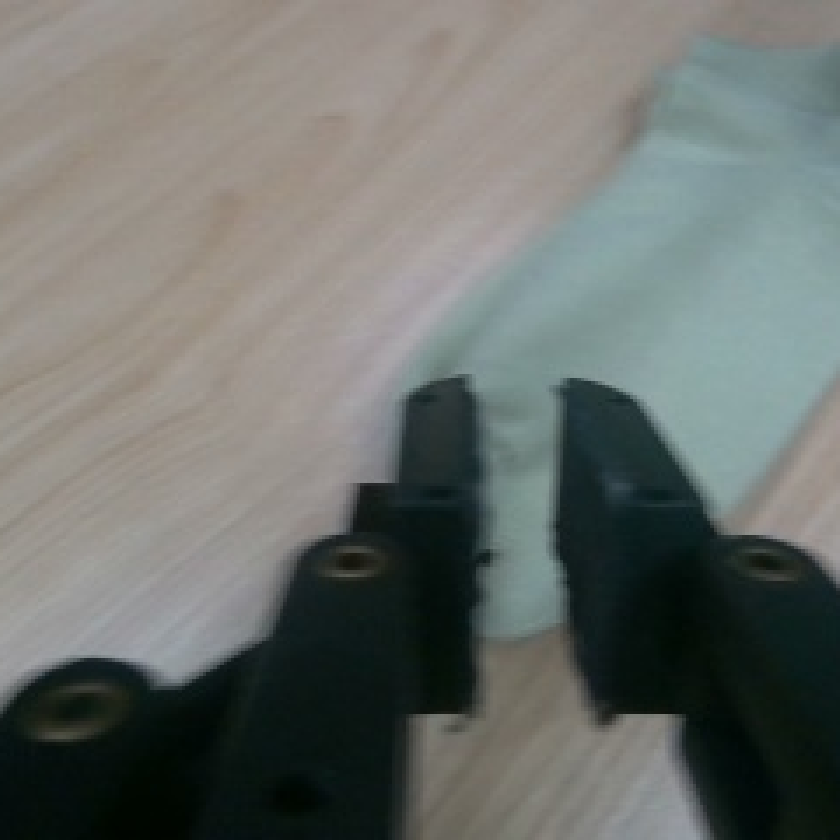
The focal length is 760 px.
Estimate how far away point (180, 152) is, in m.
0.224
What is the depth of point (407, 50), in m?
0.243
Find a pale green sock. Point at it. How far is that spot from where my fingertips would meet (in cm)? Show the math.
Where the fingertips would meet: pixel (509, 471), depth ≈ 11.4 cm
Pale green sock: pixel (705, 292), depth ≈ 18.4 cm
Forward = object depth − fingertip depth = 18.4 − 11.4 = 7.0 cm
Right of the fingertips ≈ 5.4 cm
Down from the fingertips ≈ -3.9 cm
Total distance = √(forward² + right² + down²) = √(7.0² + 5.4² + (-3.9)²) = 9.7 cm
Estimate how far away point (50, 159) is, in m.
0.225
